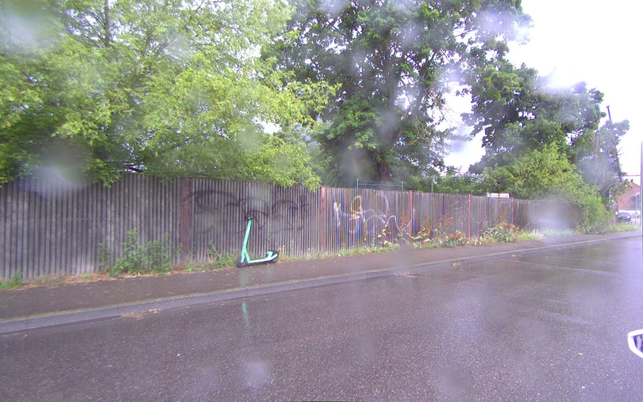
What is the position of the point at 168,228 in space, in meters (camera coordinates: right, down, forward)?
(-3.54, 0.55, 7.53)

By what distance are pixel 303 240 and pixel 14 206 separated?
20.8 ft

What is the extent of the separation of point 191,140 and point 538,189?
26.2 metres

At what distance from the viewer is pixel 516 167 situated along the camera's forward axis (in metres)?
25.6

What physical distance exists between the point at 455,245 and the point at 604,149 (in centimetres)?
2577

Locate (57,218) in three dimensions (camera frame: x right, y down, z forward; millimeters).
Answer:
(-5203, 280, 6448)

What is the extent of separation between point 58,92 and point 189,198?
11.6 ft

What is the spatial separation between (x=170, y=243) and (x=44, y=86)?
3.77 meters

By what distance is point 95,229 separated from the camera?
6.82 m

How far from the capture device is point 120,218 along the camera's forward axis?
7031 mm

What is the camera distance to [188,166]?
7882 millimetres

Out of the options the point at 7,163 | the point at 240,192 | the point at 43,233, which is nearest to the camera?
the point at 7,163

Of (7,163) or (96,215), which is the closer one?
(7,163)

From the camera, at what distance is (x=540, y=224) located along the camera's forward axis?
19491 mm

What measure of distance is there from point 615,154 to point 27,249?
3854 centimetres

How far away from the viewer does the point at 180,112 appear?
525 cm

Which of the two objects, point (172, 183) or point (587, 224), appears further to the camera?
point (587, 224)

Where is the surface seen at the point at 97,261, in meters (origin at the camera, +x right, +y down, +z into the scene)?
(-4.56, 1.13, 6.65)

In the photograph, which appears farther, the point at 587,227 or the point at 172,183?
the point at 587,227

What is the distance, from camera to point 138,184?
7253 mm

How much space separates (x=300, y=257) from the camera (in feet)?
30.4

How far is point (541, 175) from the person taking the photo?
24639mm

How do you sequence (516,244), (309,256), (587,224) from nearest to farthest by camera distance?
(309,256) < (516,244) < (587,224)
